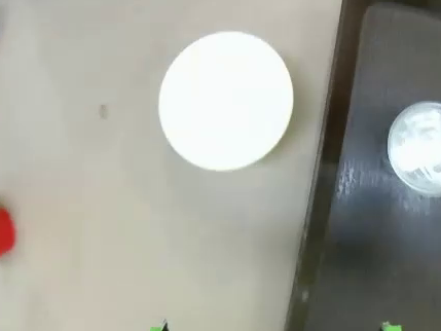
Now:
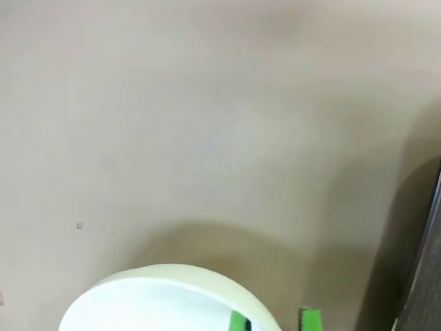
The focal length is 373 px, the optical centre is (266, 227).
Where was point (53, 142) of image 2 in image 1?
[166, 17]
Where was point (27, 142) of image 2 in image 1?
[150, 19]
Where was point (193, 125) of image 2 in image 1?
[238, 4]
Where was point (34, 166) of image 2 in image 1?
[152, 30]
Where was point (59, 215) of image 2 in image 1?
[162, 53]
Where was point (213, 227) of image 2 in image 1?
hidden
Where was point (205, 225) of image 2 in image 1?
hidden
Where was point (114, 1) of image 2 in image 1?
out of view
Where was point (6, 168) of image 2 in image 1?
[133, 33]
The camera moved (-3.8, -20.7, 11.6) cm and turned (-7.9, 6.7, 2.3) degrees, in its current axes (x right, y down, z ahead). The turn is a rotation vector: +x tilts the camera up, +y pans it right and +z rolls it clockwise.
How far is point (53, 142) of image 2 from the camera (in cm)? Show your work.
Same point in image 1: (166, 17)
Lens distortion: too large to triangulate
Estimated depth ≈ 16.6 cm
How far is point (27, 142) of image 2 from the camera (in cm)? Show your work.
Same point in image 1: (150, 19)
Lens distortion: too large to triangulate
Estimated depth ≈ 16.7 cm
